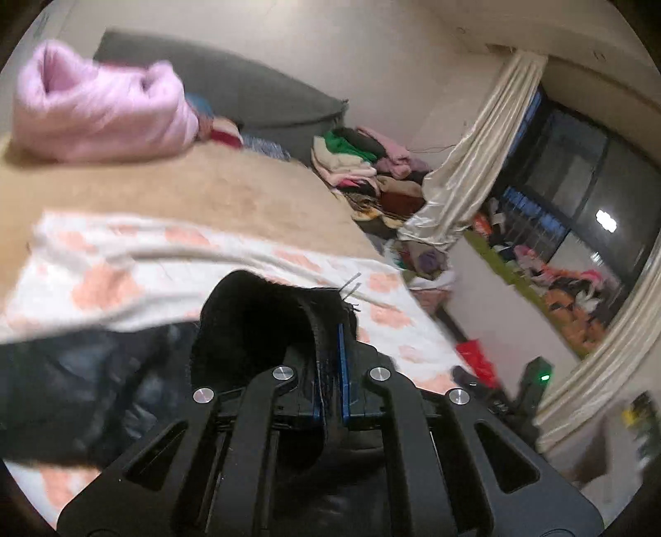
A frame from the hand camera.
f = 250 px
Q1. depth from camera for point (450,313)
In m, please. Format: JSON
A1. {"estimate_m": 1.83}

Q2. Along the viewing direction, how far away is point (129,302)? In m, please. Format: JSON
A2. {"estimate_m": 0.29}

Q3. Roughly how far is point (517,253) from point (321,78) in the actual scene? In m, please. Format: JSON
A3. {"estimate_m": 2.16}

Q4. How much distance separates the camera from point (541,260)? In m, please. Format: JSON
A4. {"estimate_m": 1.69}

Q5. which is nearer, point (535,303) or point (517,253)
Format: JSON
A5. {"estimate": "point (535,303)"}

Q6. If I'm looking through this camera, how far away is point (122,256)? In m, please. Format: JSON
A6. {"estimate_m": 0.34}

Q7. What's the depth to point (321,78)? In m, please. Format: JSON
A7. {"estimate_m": 1.73}

